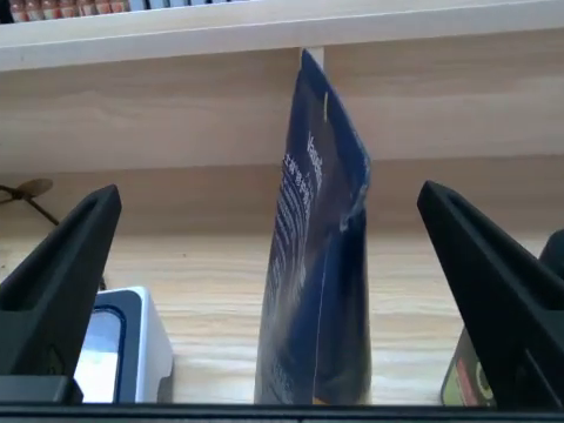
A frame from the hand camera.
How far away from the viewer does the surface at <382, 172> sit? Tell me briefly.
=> Depth: 44.2 centimetres.
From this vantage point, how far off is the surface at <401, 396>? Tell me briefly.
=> Around 23.9 centimetres.
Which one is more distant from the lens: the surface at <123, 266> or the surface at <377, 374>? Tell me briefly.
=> Probably the surface at <123, 266>.
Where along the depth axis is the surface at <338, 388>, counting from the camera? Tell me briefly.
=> Around 11.3 centimetres.
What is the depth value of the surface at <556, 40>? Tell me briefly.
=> The camera is 38.6 centimetres from the surface at <556, 40>.
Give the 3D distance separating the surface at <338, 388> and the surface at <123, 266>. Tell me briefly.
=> My estimate is 27.4 centimetres.
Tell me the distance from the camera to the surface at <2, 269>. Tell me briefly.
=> The surface at <2, 269> sits about 33.4 centimetres away.
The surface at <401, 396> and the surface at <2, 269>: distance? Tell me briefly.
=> Estimated: 35.3 centimetres.
